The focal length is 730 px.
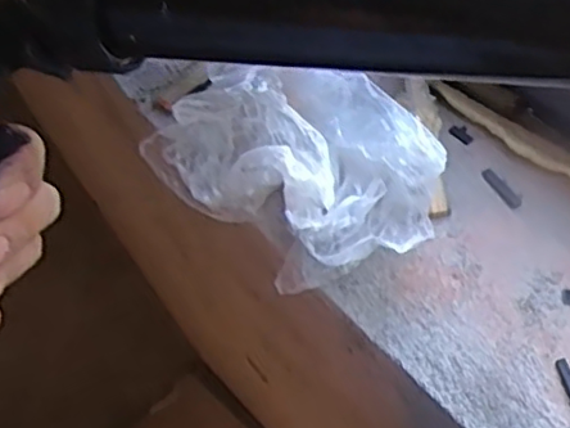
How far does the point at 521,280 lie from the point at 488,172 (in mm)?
102

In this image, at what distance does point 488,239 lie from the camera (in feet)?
1.81

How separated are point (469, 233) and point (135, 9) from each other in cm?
34.8

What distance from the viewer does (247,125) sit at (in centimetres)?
59.1

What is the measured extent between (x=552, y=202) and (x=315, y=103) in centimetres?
20.3

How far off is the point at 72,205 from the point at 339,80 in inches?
43.17

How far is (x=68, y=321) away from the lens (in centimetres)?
185.9

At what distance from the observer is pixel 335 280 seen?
55.7 centimetres

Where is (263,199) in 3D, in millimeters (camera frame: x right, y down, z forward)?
(-12, -12, 594)

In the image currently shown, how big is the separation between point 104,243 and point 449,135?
3.880 ft

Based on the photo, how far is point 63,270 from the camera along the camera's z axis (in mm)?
1705

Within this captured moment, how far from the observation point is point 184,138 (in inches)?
24.09

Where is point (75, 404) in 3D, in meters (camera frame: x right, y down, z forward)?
(-0.546, 0.516, 2.269)

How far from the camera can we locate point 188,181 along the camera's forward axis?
0.61 metres

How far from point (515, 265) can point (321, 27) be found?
317 mm

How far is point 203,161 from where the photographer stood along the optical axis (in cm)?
61.4

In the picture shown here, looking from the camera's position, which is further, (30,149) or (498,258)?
(498,258)

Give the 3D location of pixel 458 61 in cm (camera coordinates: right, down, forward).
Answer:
(6.8, -5.9, 27.5)

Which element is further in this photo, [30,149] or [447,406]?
[447,406]

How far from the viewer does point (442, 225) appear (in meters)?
0.56
